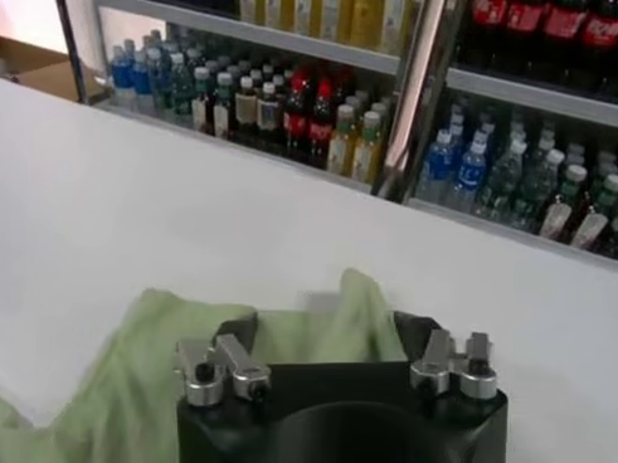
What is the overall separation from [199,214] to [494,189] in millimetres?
866

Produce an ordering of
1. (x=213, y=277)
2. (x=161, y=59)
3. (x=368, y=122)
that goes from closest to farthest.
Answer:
(x=213, y=277), (x=368, y=122), (x=161, y=59)

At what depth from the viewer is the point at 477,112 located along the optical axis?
1.098 m

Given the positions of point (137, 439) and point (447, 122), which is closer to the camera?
point (137, 439)

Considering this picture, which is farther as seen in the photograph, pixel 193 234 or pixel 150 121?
pixel 150 121

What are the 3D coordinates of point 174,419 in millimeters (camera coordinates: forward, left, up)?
(182, 59, -82)

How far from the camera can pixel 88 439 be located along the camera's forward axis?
0.168 m

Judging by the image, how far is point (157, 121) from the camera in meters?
1.279

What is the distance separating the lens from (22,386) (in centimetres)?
18.2

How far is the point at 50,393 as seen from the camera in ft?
0.595

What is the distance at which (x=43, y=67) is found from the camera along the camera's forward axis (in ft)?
6.901

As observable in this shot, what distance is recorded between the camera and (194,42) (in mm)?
1292

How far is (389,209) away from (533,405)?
162 mm

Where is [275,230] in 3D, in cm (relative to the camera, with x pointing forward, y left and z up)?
(28.3, 2.3, 0.0)

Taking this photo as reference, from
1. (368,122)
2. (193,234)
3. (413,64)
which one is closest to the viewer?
(193,234)

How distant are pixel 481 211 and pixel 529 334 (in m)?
0.853

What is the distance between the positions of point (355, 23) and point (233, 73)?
15.34 inches

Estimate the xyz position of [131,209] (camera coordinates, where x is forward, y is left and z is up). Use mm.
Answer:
(287, 121, 15)

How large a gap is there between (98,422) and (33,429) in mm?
24

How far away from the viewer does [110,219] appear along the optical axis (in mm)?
277

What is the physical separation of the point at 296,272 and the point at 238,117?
984mm

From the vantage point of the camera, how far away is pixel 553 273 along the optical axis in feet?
0.906
